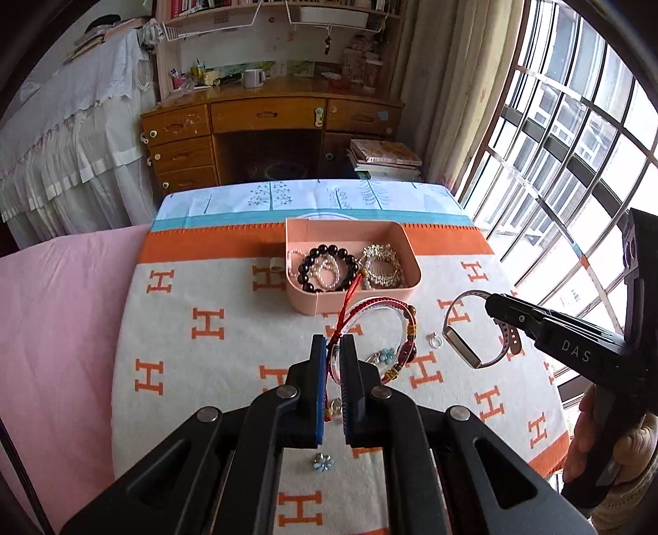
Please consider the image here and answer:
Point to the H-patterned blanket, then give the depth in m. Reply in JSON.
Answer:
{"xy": [205, 362], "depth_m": 0.268}

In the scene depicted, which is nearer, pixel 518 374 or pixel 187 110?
pixel 518 374

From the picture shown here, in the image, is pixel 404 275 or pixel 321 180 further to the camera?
pixel 321 180

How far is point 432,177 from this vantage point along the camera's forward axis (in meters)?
0.800

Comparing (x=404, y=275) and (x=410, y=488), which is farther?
(x=404, y=275)

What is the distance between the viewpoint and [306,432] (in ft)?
0.215

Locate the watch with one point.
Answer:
(462,351)

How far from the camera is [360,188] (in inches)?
20.00

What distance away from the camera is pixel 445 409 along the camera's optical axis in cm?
25.8

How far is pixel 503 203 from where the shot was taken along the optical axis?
0.773 m

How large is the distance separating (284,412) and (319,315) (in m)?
0.251

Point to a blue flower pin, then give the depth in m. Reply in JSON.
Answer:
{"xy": [384, 353], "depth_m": 0.292}

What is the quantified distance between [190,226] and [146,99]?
3.638 feet

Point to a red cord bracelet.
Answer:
(412, 331)

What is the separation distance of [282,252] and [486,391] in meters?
0.362

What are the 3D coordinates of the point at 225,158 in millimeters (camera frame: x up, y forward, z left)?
(606, 1096, 510)

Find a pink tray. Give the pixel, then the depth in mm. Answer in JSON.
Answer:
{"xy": [312, 302], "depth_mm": 297}

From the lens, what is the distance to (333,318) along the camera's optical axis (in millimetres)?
322

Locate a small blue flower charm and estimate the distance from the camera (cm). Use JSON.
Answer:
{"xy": [322, 461], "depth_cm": 21.6}

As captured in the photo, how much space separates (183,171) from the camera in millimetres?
1006

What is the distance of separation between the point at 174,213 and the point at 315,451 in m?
0.467

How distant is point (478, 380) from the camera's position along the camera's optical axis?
11.05 inches

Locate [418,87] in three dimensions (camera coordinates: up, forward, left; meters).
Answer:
(0.822, 0.801, -0.390)
